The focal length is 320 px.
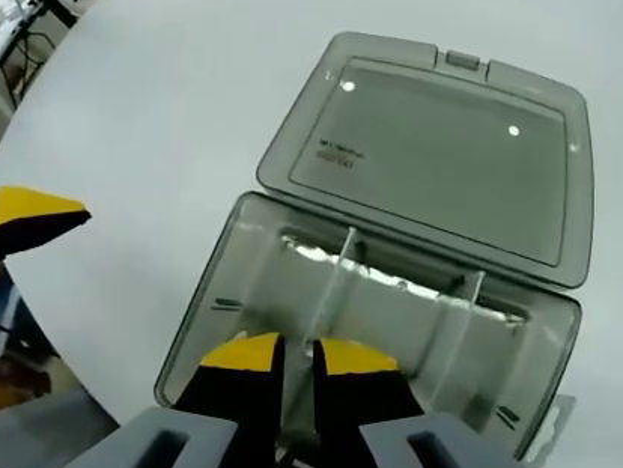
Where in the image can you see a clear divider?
(331,270)

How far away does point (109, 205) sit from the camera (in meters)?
0.225

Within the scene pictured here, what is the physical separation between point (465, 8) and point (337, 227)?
0.214 meters

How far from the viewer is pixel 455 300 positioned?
0.147 m

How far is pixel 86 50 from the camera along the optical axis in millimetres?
336

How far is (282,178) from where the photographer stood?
5.94 inches

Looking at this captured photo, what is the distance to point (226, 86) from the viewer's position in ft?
0.731

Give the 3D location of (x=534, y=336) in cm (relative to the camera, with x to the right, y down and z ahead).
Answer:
(11.3, 5.6, 12.8)

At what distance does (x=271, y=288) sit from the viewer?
17.2 cm

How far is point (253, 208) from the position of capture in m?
0.143

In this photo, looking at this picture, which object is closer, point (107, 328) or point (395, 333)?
point (395, 333)

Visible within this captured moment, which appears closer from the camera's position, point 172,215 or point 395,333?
point 395,333

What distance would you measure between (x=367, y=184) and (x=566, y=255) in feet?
0.335

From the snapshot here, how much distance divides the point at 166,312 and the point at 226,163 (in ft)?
0.350

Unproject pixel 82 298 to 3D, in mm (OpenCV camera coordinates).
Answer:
(-187, 60, 210)

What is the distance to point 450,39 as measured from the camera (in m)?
0.183

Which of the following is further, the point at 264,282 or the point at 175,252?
the point at 175,252

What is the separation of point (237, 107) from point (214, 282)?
136 mm
